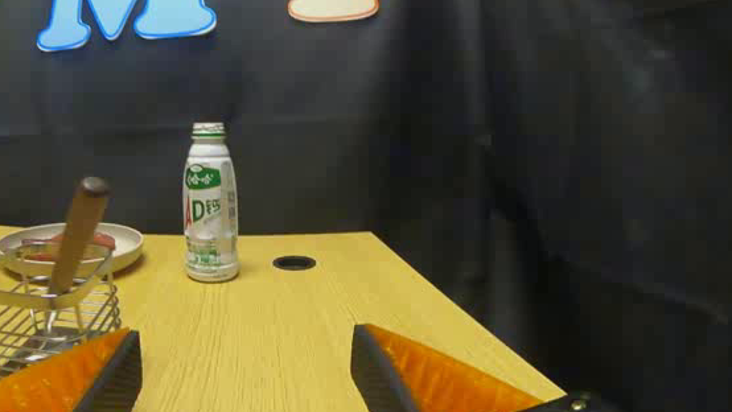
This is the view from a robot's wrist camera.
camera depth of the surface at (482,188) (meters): 0.823
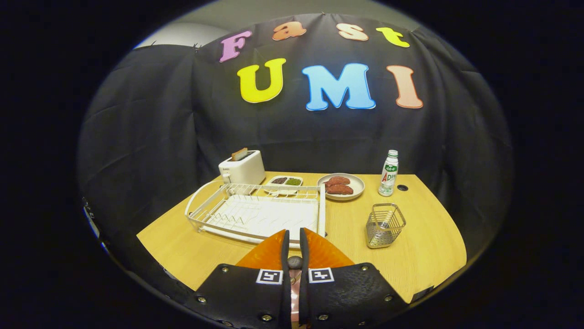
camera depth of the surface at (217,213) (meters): 0.488
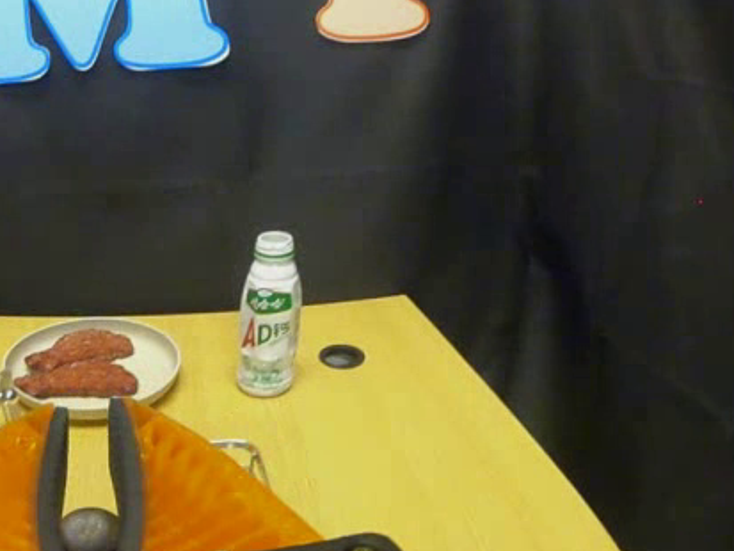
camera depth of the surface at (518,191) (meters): 0.943
